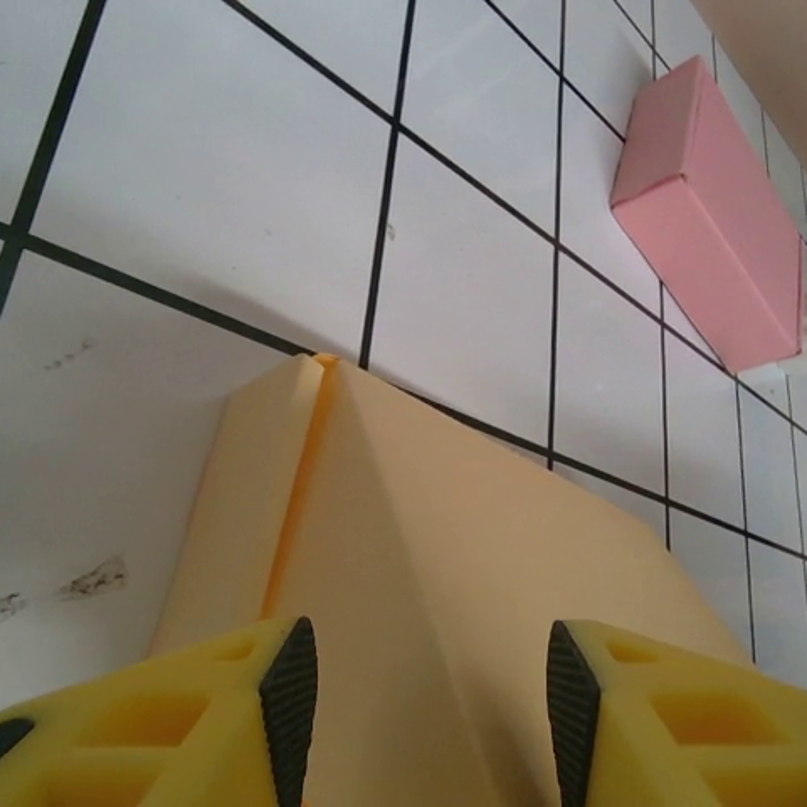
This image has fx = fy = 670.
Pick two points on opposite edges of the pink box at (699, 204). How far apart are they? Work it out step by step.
Physical span ≈ 17.7 cm
Opposite edges: (635, 100), (791, 355)
Span in the image = √((791 - 635)² + (355 - 100)²) = 299 px
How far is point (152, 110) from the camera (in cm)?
17.6
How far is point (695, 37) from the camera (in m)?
0.497
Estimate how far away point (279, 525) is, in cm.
13.6
